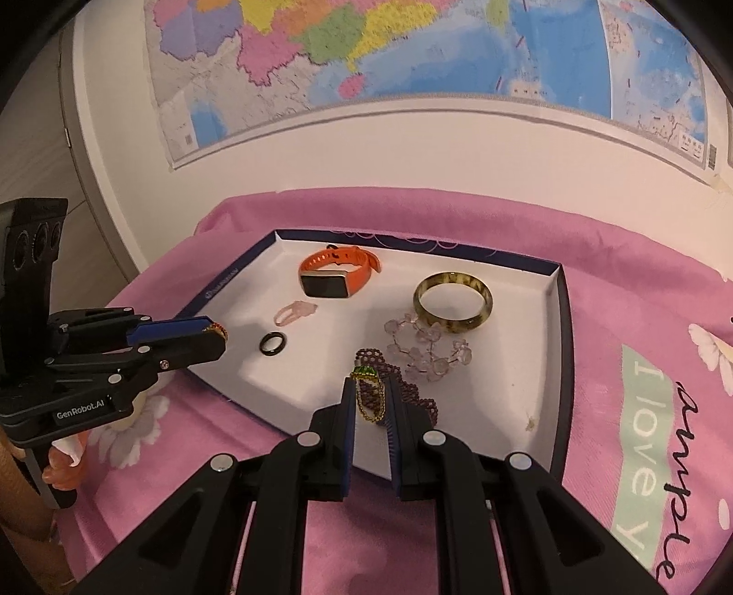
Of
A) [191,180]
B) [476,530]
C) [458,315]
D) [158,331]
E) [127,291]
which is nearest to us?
[476,530]

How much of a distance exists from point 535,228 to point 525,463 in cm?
25.6

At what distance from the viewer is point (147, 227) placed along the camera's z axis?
76.7 cm

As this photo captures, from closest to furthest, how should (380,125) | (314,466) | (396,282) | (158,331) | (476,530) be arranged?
(476,530)
(314,466)
(158,331)
(396,282)
(380,125)

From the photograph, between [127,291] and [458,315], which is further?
[127,291]

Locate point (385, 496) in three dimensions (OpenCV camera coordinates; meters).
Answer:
(0.009, 0.092, 0.123)

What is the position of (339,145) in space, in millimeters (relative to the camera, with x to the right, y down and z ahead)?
(-36, -215, 304)

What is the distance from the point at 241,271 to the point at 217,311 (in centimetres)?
5.2

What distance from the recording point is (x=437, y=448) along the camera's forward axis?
0.074 metres

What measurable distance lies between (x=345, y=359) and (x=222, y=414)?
0.098 m

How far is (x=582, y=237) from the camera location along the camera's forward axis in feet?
0.710

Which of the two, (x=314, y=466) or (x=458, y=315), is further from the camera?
(x=458, y=315)

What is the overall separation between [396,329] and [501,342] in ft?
0.250

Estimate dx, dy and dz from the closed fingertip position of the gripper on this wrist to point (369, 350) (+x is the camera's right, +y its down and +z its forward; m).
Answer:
(0.000, -0.014, 0.059)

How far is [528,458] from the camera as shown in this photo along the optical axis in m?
0.065

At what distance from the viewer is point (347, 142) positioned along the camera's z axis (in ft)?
0.973

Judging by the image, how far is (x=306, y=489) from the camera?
0.066m

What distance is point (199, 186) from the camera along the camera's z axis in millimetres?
478

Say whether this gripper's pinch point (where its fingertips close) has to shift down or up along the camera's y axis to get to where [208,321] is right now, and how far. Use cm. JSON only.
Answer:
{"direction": "up", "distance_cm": 3.3}

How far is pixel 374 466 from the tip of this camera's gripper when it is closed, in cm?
4.4

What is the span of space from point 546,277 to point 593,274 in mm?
96

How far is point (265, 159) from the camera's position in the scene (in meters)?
0.366

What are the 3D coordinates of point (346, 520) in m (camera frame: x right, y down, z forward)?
(-0.011, 0.104, 0.116)

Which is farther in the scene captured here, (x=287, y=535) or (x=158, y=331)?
(x=158, y=331)

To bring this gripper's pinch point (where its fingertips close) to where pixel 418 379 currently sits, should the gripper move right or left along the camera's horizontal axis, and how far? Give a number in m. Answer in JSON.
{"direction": "right", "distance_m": 0.030}

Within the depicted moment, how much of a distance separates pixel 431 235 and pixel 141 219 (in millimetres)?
1073

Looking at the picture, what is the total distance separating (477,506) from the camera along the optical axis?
0.051 m
